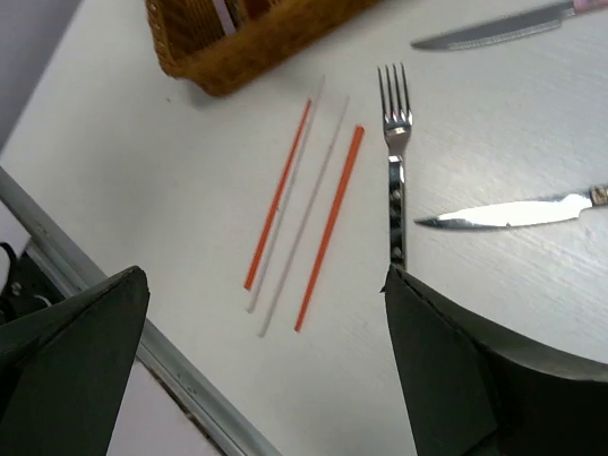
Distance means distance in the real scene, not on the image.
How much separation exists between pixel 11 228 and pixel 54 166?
10.4 cm

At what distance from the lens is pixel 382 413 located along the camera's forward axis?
34.7cm

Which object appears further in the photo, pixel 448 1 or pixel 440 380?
pixel 448 1

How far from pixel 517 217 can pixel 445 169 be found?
0.066 meters

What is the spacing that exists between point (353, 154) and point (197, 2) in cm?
27.6

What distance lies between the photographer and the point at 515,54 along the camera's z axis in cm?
35.5

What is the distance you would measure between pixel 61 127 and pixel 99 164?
0.103m

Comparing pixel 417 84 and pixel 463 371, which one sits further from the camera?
pixel 417 84

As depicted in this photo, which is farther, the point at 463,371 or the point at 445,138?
the point at 445,138

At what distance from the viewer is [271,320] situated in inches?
15.76

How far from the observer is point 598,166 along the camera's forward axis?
318 mm

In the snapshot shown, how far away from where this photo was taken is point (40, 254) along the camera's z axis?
55.0 centimetres

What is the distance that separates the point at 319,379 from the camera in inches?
14.63

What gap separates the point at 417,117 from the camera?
1.244ft

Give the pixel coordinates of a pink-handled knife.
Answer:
(522, 22)

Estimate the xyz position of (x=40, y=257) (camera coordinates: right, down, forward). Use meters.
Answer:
(-0.337, 0.038, 0.548)

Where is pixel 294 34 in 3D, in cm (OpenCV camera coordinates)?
(-0.9, -18.2, 41.5)

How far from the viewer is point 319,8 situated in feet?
1.278
